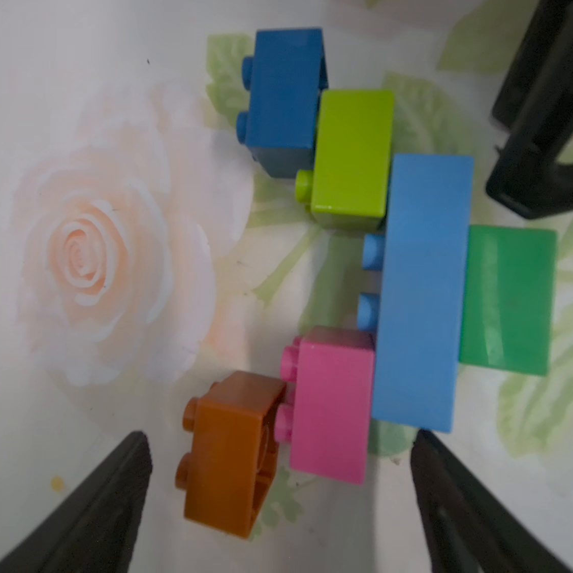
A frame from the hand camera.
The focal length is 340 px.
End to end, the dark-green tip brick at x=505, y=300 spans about three centimetres.
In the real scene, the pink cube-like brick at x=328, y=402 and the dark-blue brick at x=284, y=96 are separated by eight centimetres, point to point.
